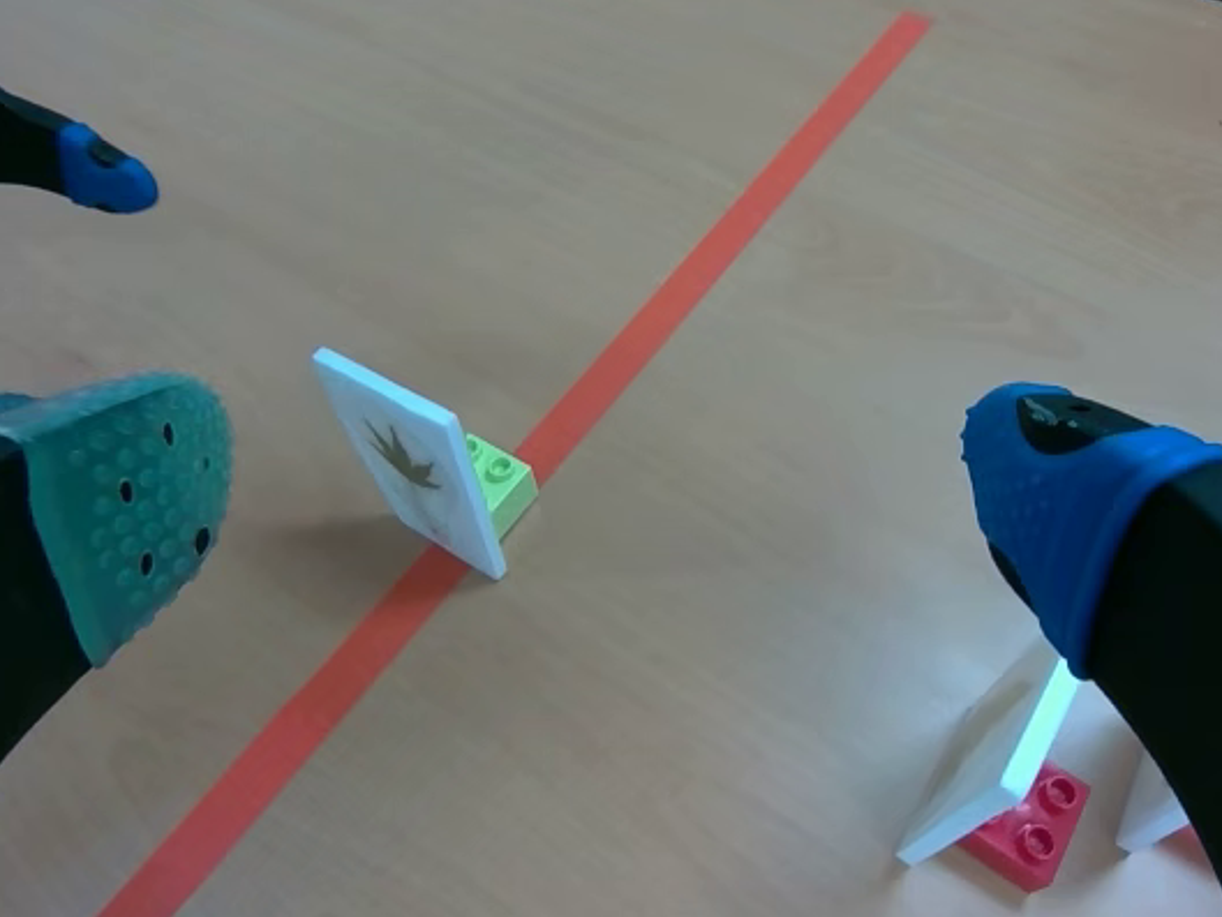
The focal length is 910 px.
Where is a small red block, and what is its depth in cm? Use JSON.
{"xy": [1022, 844], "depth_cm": 25.7}
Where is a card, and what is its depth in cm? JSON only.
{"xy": [405, 435], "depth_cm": 28.4}
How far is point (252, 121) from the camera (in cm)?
50.6
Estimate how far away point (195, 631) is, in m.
0.33
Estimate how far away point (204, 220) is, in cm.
46.0
